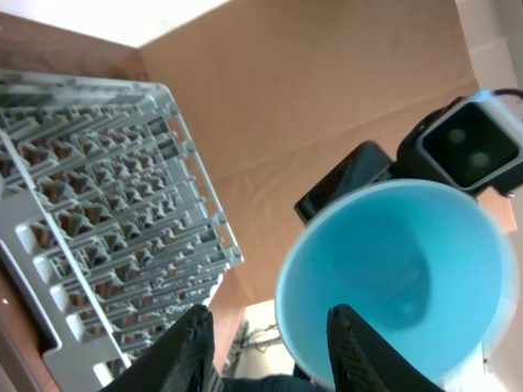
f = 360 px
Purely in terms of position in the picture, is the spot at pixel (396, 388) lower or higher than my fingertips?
Lower.
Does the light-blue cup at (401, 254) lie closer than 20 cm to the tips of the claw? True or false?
True.
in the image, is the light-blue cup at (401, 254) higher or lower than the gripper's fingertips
Higher.
